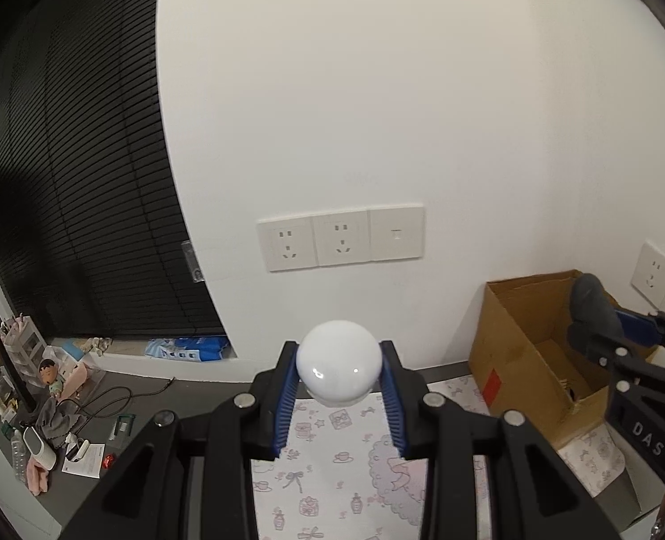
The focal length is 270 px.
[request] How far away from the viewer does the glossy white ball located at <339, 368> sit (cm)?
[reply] 9.7 cm
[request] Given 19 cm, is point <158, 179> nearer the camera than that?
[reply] nope
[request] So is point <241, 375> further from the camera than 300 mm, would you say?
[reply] yep
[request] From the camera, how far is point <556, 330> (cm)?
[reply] 49.8 cm
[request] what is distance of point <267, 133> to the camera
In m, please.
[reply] 0.336 m
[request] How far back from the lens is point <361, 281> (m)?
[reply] 0.448 m
